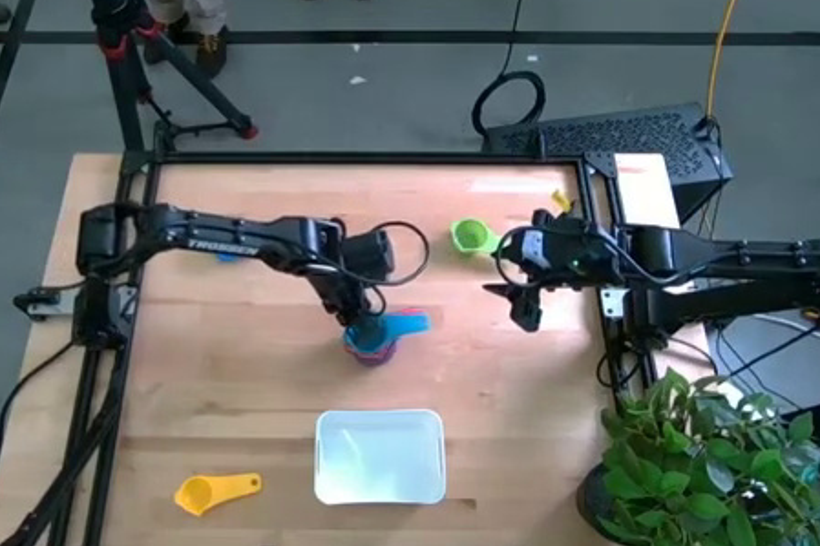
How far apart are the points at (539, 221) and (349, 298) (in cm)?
30.7
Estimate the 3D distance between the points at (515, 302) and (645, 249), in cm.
18.0
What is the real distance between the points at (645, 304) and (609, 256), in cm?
22.8
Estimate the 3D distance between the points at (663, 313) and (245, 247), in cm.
63.6
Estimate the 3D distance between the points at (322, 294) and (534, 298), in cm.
30.6
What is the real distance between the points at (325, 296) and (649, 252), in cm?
44.1
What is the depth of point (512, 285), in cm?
84.0
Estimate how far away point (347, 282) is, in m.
0.873
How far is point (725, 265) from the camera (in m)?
0.706
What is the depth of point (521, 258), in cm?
78.3
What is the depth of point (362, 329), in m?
0.870
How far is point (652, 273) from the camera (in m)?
0.721
